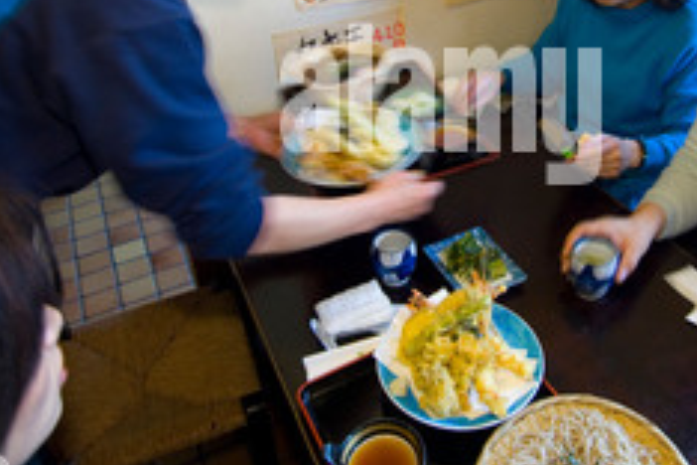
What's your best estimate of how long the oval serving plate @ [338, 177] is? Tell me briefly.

Approximately 221 mm.

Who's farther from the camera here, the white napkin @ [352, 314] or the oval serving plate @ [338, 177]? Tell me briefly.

Farther: the oval serving plate

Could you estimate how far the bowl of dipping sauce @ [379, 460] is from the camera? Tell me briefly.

767 mm from the camera.

